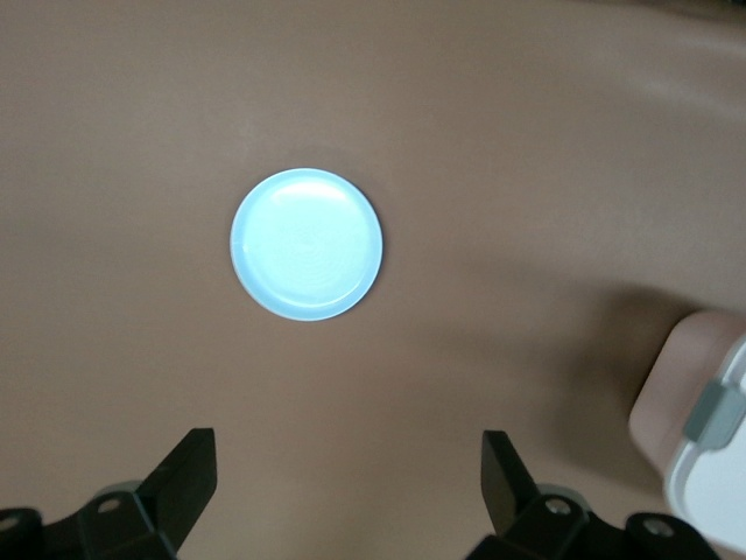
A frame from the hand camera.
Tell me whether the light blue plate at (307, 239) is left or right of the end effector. left
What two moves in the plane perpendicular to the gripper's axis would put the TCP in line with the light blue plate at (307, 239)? 0.077 metres to the left, 0.083 metres up
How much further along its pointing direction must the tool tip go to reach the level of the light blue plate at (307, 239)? approx. 0.405 metres
